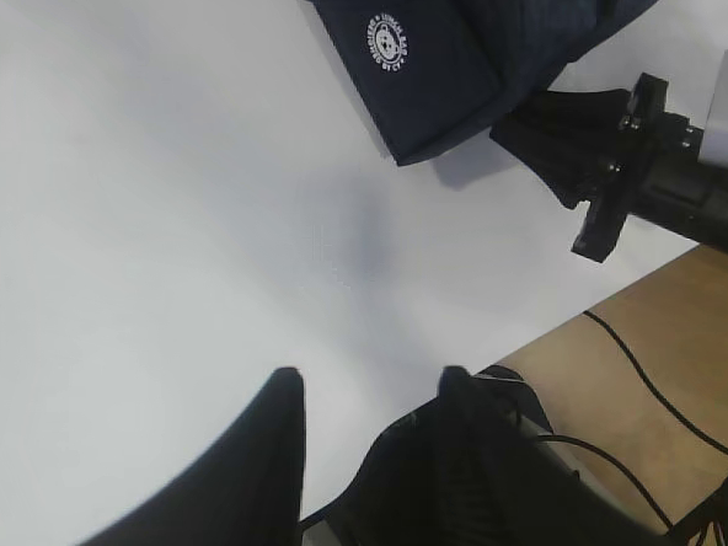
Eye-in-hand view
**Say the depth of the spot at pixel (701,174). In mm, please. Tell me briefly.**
About 265 mm.

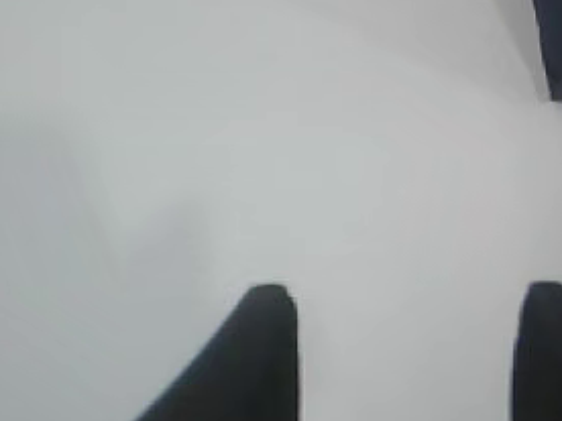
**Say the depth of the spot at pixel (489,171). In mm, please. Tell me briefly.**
About 431 mm.

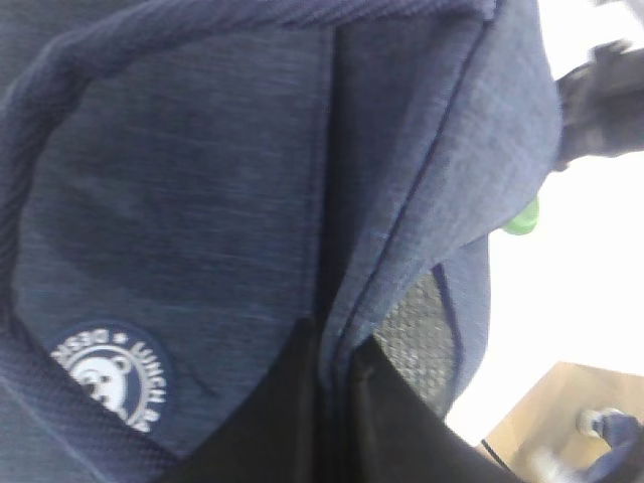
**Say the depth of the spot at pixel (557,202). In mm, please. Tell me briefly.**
About 559 mm.

